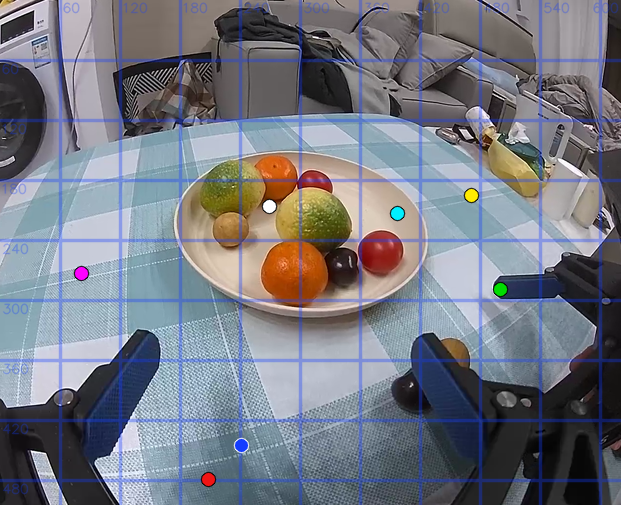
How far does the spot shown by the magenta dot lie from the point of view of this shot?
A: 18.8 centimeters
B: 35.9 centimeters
A
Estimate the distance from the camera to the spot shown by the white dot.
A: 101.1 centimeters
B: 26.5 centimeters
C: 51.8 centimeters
B
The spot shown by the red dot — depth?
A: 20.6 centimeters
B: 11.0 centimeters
B
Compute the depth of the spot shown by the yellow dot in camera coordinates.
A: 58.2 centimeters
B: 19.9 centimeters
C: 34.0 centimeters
C
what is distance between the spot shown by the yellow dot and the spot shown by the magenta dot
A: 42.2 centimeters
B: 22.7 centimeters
A
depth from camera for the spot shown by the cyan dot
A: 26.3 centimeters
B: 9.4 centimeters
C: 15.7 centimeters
A
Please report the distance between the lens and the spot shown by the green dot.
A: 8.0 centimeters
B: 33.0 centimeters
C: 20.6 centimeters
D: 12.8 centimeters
C
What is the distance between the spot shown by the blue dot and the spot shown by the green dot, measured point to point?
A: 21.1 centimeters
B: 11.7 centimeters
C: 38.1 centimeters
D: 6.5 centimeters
A
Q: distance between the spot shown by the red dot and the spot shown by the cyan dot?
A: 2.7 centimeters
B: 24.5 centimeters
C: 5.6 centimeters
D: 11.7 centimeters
B
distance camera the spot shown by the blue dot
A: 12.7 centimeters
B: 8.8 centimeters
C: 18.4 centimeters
A
